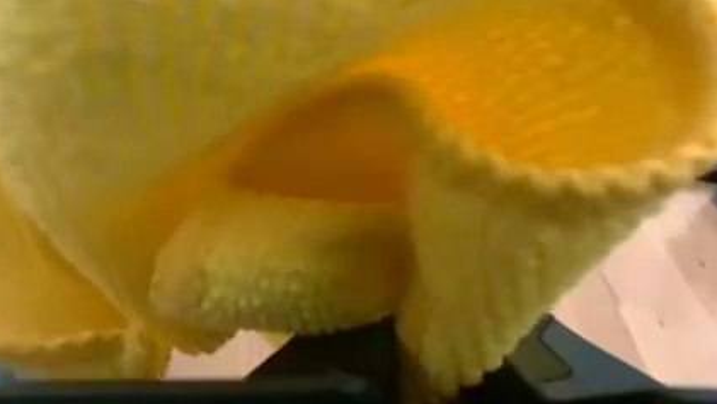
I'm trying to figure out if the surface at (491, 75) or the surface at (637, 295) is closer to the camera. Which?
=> The surface at (491, 75) sits closer.
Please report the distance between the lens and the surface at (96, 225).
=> The depth is 76 mm.
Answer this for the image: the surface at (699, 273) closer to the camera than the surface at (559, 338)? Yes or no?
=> No
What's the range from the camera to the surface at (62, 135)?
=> The depth is 66 mm.
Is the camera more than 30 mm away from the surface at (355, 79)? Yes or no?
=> Yes
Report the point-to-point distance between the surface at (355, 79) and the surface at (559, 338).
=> The distance is about 41 mm.
